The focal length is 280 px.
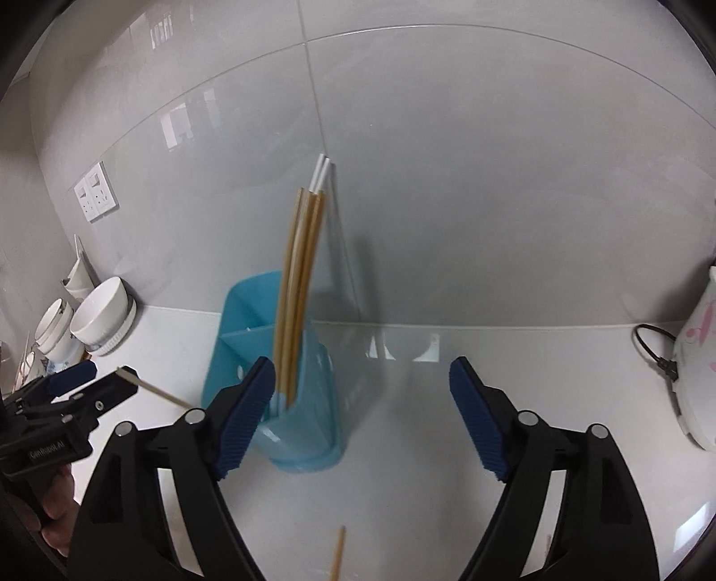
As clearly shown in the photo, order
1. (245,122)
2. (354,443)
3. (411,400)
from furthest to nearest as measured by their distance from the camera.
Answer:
1. (411,400)
2. (354,443)
3. (245,122)

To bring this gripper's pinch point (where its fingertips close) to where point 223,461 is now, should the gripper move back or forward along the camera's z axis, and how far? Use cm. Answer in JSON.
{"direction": "back", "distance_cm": 7.0}

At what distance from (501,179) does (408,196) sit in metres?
0.09

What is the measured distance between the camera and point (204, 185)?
0.844 ft

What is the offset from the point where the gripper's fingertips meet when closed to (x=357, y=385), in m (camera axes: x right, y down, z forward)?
(-0.009, 0.068, 0.167)

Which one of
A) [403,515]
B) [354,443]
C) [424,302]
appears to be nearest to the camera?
[403,515]

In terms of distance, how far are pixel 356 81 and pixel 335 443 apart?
12.32 inches

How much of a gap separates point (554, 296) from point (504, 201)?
0.14m

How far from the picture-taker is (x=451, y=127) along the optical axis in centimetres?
18.4

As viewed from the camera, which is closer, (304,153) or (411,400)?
(304,153)

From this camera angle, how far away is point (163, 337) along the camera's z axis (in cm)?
39.6

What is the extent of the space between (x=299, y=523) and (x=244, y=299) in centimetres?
22.8

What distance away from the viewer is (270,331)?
21.1cm

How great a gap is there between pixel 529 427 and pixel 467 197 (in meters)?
0.20

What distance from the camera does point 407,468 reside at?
8.61 inches

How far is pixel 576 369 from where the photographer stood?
25.2 cm

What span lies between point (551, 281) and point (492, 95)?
0.676ft

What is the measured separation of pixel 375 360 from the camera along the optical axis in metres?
0.32

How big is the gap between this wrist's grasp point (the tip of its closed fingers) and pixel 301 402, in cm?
5.7

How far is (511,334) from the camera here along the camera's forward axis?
31.1 centimetres

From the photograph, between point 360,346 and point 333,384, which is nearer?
point 333,384

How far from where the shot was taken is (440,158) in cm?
20.4

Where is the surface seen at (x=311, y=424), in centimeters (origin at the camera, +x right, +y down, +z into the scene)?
(-3.7, 9.3, 17.5)

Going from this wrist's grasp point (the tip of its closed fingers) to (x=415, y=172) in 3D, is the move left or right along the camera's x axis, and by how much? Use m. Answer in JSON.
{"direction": "right", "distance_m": 0.042}

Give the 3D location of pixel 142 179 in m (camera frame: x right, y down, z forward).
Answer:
(-0.300, -0.153, 0.258)

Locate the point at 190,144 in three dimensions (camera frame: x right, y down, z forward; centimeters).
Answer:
(-18.8, -16.1, 22.4)

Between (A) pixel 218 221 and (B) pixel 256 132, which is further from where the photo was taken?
(A) pixel 218 221
